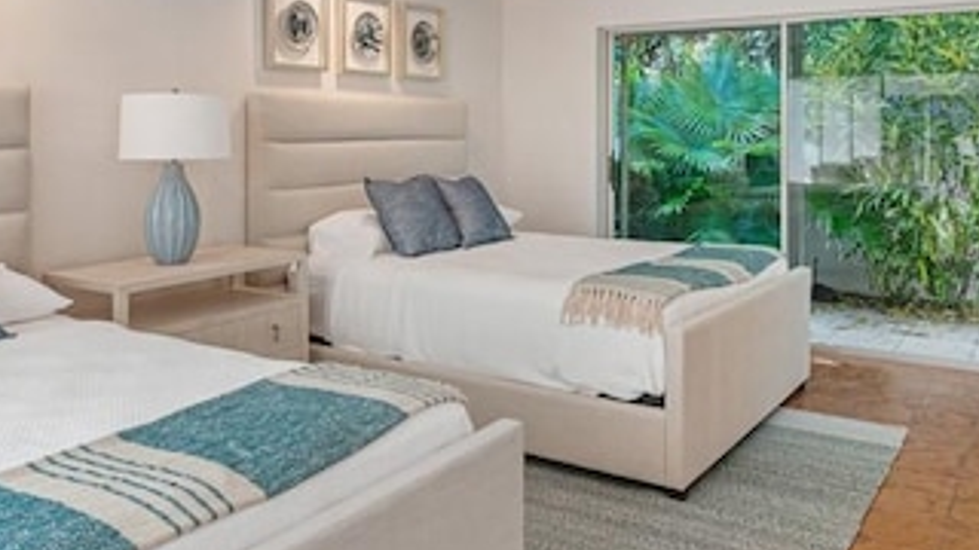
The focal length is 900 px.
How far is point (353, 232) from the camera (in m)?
4.258
